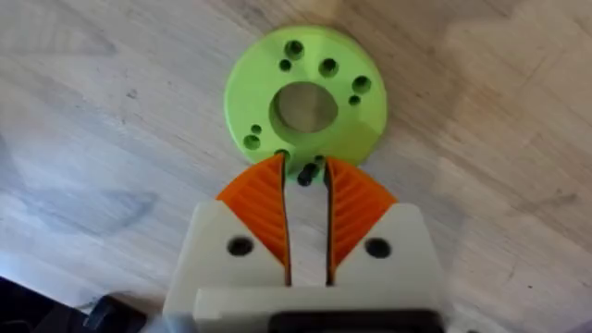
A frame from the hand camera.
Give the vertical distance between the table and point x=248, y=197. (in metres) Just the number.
0.082
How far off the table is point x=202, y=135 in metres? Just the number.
0.000
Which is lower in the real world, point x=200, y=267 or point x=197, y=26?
point x=197, y=26
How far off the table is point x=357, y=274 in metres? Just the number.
0.123
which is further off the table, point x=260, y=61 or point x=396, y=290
point x=396, y=290
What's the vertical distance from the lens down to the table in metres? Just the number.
0.193
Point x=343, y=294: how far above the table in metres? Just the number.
0.132
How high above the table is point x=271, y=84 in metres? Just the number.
0.021
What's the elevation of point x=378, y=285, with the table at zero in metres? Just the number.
0.126
